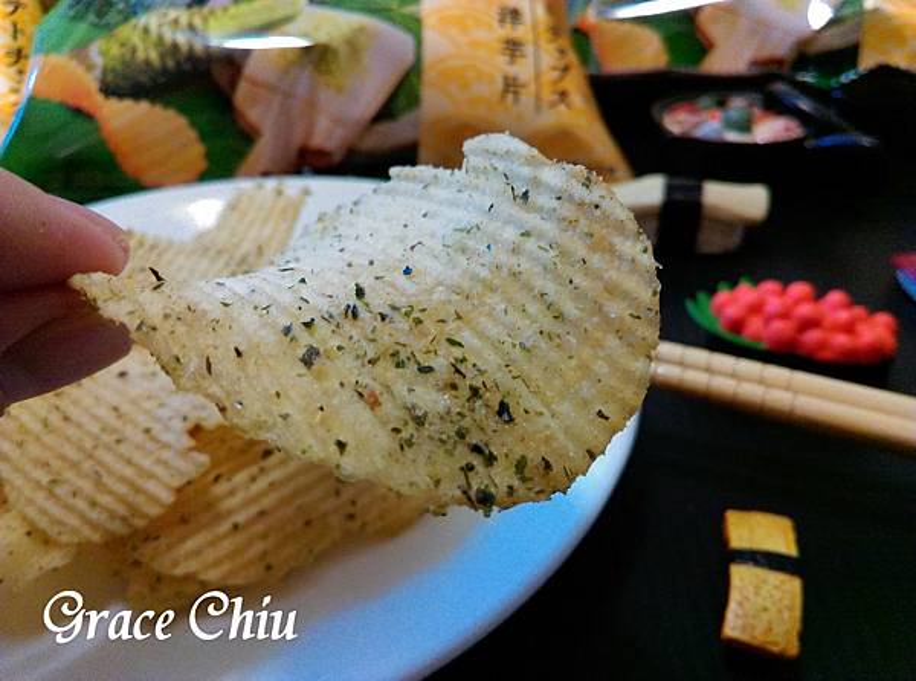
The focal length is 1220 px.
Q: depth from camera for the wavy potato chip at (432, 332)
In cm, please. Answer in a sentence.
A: The wavy potato chip at (432, 332) lies at roughly 12.7 cm from the camera.
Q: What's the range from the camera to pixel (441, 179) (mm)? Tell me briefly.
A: The z-distance from the camera to pixel (441, 179) is 142 mm.
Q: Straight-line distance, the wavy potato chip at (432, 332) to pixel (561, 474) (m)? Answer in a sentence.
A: The distance from the wavy potato chip at (432, 332) to pixel (561, 474) is 0.020 m.
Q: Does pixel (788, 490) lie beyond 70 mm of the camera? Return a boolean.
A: True
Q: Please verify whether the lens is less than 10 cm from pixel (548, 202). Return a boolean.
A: False
